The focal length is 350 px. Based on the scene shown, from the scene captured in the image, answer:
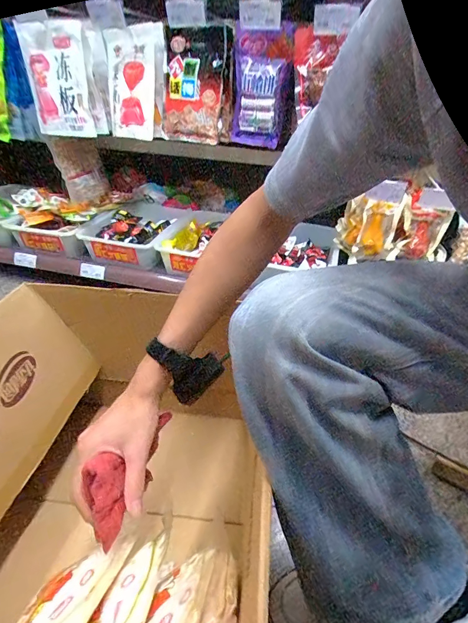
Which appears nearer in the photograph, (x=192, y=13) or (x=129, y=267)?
(x=192, y=13)

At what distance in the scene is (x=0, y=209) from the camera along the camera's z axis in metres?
1.14

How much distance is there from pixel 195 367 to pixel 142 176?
0.86 metres

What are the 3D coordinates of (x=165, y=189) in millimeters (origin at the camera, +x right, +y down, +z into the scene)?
(-217, -391, 1133)

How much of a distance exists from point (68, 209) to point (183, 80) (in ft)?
1.74

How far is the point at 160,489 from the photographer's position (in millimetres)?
609

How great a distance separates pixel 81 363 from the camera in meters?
0.66

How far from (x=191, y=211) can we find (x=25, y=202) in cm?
50.9

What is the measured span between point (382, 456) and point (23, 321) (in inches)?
21.88

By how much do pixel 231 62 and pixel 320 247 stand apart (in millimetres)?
510

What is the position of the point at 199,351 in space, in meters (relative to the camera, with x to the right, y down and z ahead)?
(-0.043, 0.050, 0.442)

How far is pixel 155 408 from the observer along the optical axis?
41.4 centimetres

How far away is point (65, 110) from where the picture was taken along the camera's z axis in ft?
2.82

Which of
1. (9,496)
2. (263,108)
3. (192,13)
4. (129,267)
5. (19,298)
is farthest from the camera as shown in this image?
(129,267)

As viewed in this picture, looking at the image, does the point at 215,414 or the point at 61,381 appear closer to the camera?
the point at 61,381

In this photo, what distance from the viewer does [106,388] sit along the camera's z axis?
71.8 cm

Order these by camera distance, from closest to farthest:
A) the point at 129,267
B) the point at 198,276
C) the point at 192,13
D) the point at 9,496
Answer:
the point at 198,276, the point at 9,496, the point at 192,13, the point at 129,267

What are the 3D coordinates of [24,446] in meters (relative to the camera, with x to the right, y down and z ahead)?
(-0.312, 0.201, 0.528)

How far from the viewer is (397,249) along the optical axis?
87.6 centimetres

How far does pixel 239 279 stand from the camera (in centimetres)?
43.3

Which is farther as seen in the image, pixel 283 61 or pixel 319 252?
pixel 319 252

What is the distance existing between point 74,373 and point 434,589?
23.68 inches

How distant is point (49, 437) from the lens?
22.49 inches
